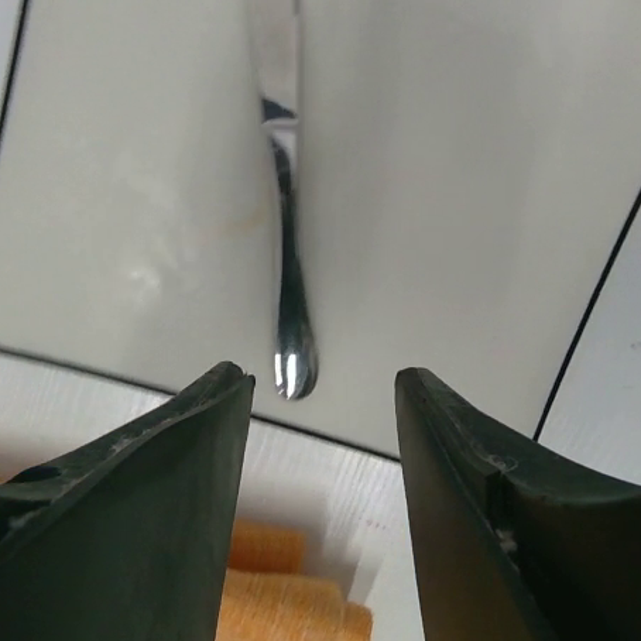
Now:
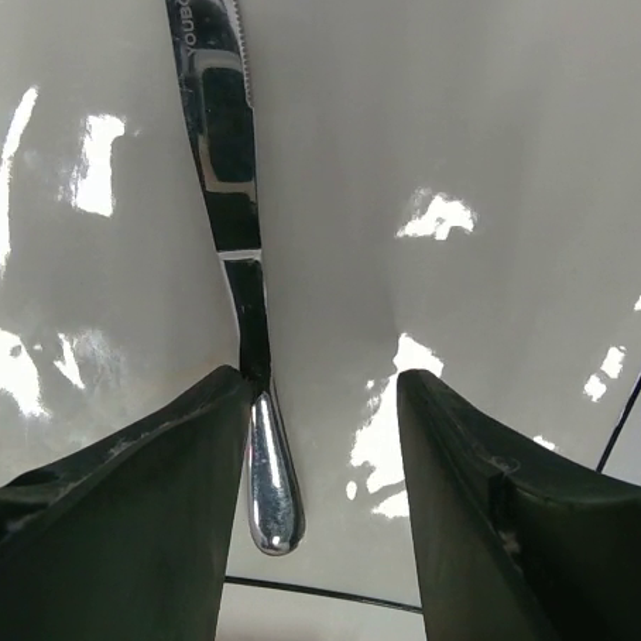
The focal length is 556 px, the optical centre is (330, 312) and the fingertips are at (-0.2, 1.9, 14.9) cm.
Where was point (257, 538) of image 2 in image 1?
[277, 385]
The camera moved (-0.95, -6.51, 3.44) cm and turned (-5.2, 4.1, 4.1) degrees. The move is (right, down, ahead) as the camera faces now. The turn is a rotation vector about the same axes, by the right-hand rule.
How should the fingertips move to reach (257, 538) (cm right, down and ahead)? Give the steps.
In image 1: (277, 385)
Lens distortion: small
Without the rotation = (277, 385) rotated by (5.2, -4.1, -4.1) degrees = (241, 340)
Shift in y = 340 - 538 = -198 px
Pixels from centre = 340 - 312 = 28 px
Depth = (focal length * move down - pixels from centre * move ahead) / shift = (556 * (-6.51) - 28 * 3.44) / (-198) = (-3619.56 - 96.32) / (-198) = -3715.88 / (-198) = 18.8 cm
Right of the camera = (x - centre x) * depth / focal length = (257 - 330) * 18.8 / 556 = -2.5 cm
Down from the camera = (y - centre y) * depth / focal length = (538 - 312) * 18.8 / 556 = 7.6 cm
Offset = (right, down, depth) - fingertips = (-2.5, 7.6, 18.8) - (-0.2, 1.9, 14.9) = (-2.3, 5.7, 3.9) cm
Between the fingers? no
